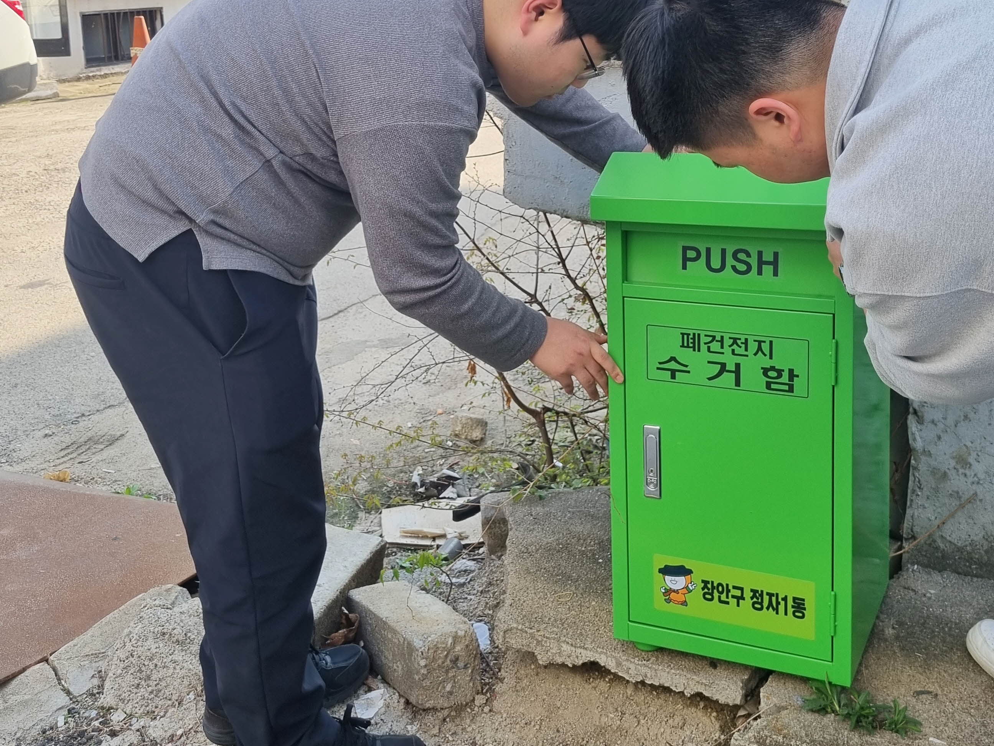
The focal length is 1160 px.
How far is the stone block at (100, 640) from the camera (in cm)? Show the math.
Opposite edges: (59, 680), (187, 590)
Physical size: about 37.0 cm
Size in the image = sqrt((187 - 59)^2 + (680 - 590)^2) = 156 px
Distance = focal length * physical size / size in the image = 1160 * 37.0 / 156 = 275.1 cm
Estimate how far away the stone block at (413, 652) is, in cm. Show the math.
Opposite edges: (364, 644), (478, 645)
Physical size: about 24.9 cm
Size in the image = sqrt((478 - 364)^2 + (645 - 644)^2) = 114 px
Distance = focal length * physical size / size in the image = 1160 * 24.9 / 114 = 253.4 cm
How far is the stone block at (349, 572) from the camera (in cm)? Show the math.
Opposite edges: (345, 528), (319, 647)
Physical size: about 29.5 cm
Size in the image = sqrt((345 - 319)^2 + (647 - 528)^2) = 122 px
Distance = focal length * physical size / size in the image = 1160 * 29.5 / 122 = 280.5 cm
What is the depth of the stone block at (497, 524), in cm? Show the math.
Opposite edges: (496, 492), (492, 556)
Physical size: about 17.3 cm
Size in the image = sqrt((496 - 492)^2 + (556 - 492)^2) = 64 px
Distance = focal length * physical size / size in the image = 1160 * 17.3 / 64 = 313.6 cm
